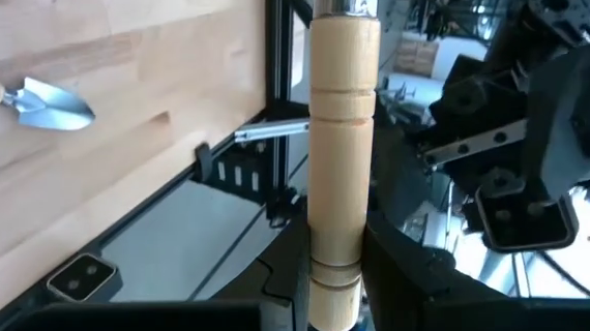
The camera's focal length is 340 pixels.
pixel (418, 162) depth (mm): 193
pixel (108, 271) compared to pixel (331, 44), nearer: pixel (331, 44)
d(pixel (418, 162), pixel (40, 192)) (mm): 299
